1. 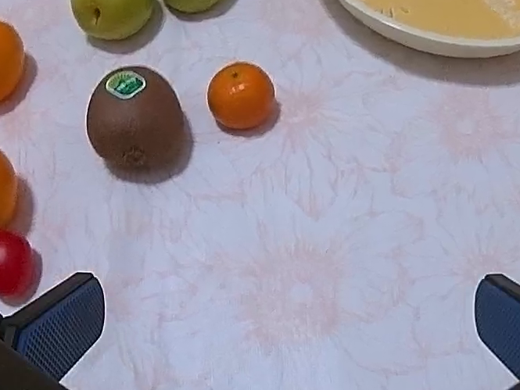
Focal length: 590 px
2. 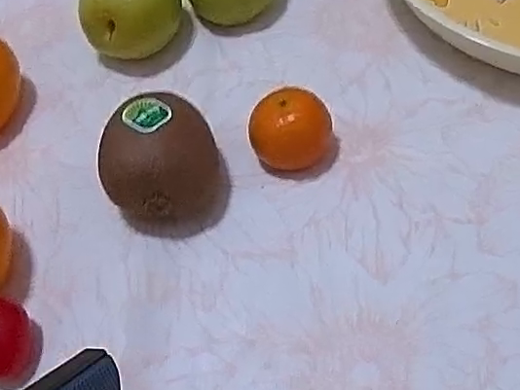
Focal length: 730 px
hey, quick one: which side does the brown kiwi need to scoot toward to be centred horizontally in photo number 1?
right
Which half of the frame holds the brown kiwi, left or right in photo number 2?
left
